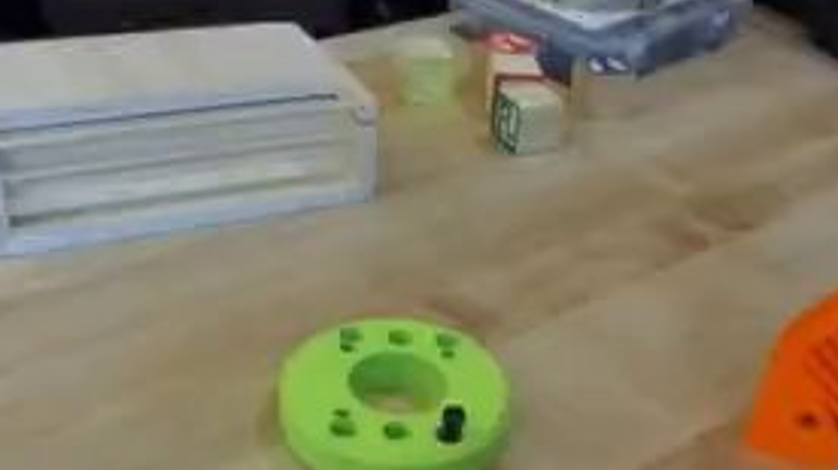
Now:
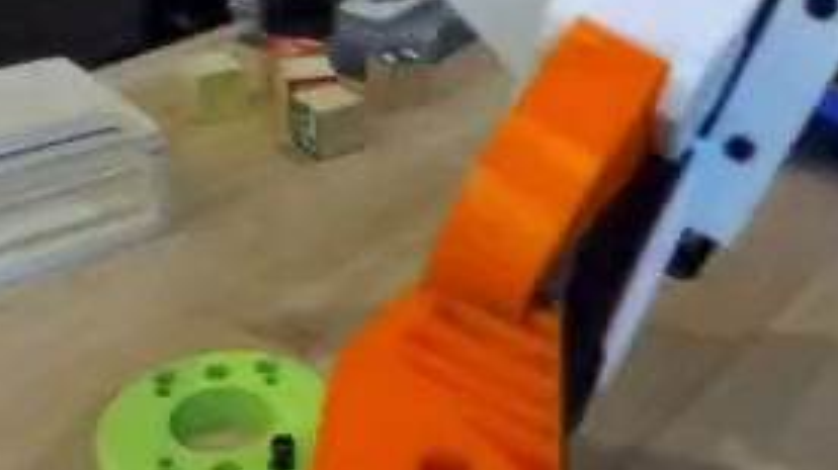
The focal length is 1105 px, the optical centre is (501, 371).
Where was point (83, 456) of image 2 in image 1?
[266, 394]
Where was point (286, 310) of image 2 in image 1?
[470, 292]
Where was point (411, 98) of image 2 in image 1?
[611, 109]
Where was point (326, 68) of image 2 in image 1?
[533, 67]
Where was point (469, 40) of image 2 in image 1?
[672, 62]
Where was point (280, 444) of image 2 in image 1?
[451, 414]
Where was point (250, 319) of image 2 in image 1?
[435, 295]
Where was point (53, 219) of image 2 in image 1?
[264, 172]
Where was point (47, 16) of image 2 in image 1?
out of view
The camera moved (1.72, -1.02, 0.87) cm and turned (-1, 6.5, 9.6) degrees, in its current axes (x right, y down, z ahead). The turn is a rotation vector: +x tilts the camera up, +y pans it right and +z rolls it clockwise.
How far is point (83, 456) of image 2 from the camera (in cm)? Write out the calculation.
Same point in image 1: (266, 394)
Lens distortion: small
With the camera's turn undone = (266, 394) rotated by (1, -6.5, -9.6) degrees = (138, 426)
Parallax in x = 138 - 83 = 55 px
Pixels from centre = 138 - 501 = -363 px
Depth = (focal length × move right - pixels from centre × move ahead) / parallax = (1105 × 1.72 - (-363) × 0.87) / 55 = (1900.6 - (-315.81)) / 55 = 2216.41 / 55 = 40.3 cm
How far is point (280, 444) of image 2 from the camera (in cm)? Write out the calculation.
Same point in image 1: (451, 414)
Lens distortion: small
With the camera's turn undone = (451, 414) rotated by (1, -6.5, -9.6) degrees = (331, 414)
Parallax in x = 331 - 280 = 51 px
Pixels from centre = 331 - 501 = -170 px
Depth = (focal length × move right - pixels from centre × move ahead) / parallax = (1105 × 1.72 - (-170) × 0.87) / 51 = (1900.6 - (-147.9)) / 51 = 2048.5 / 51 = 40.2 cm
